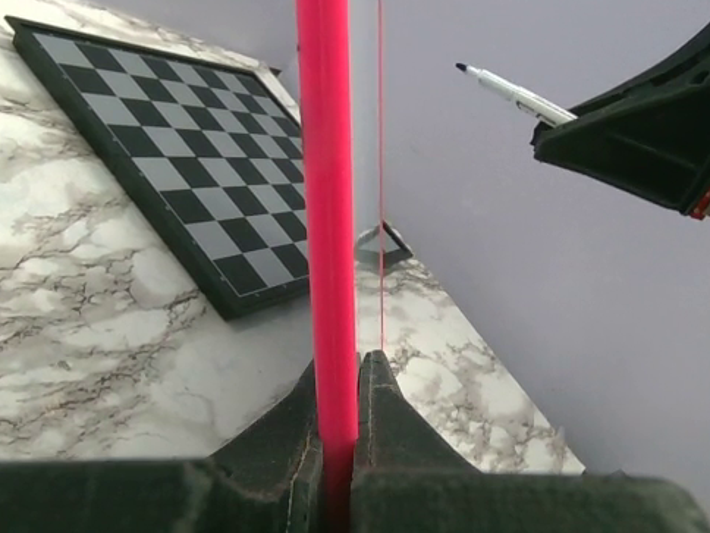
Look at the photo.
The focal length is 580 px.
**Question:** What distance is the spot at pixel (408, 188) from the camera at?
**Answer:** About 79.9 centimeters.

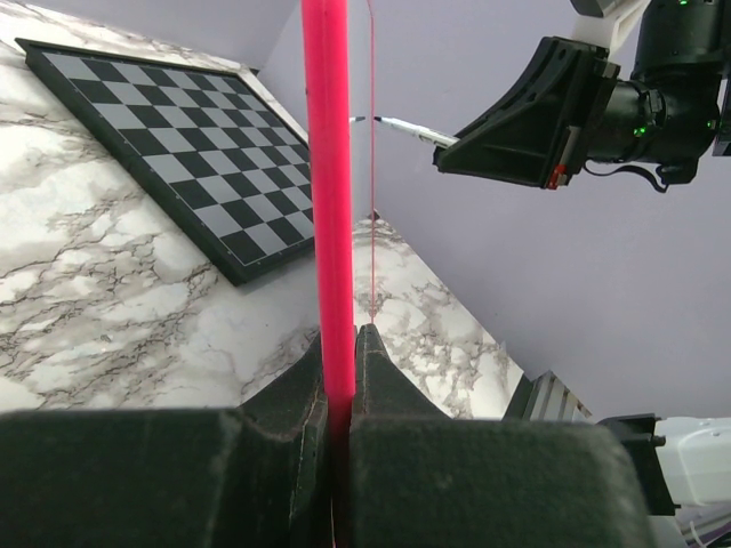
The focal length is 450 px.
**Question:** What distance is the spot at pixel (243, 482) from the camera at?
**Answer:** About 4.2 centimeters.

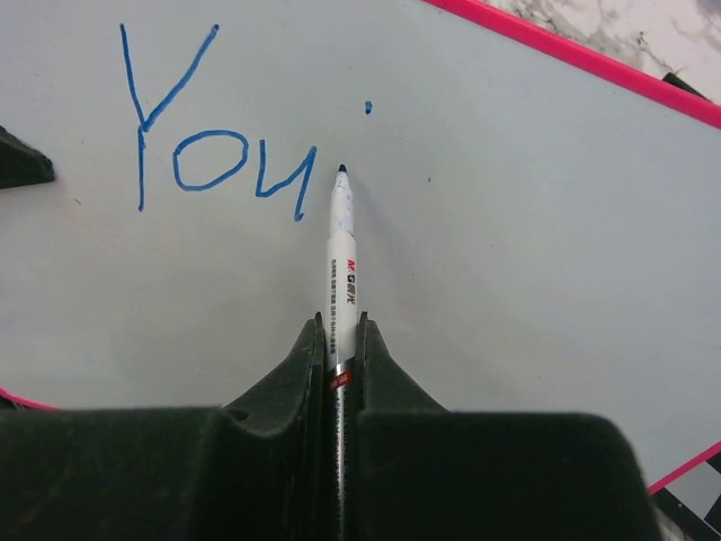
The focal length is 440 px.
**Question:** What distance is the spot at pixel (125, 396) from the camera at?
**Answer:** About 26.2 centimeters.

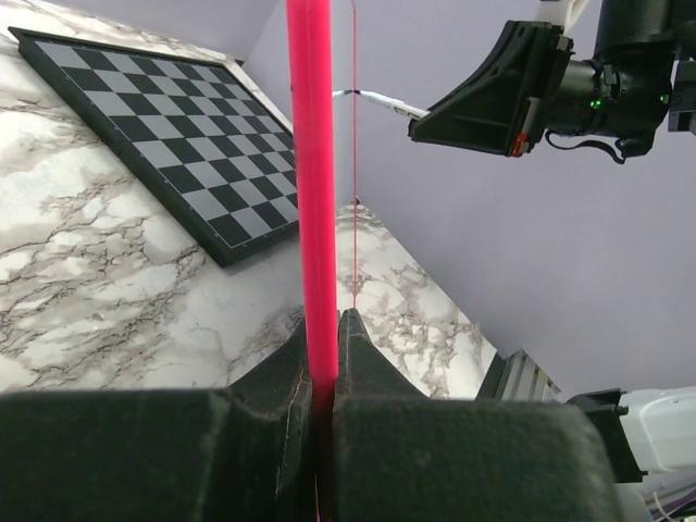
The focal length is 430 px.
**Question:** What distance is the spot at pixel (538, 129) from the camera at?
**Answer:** About 34.2 centimeters.

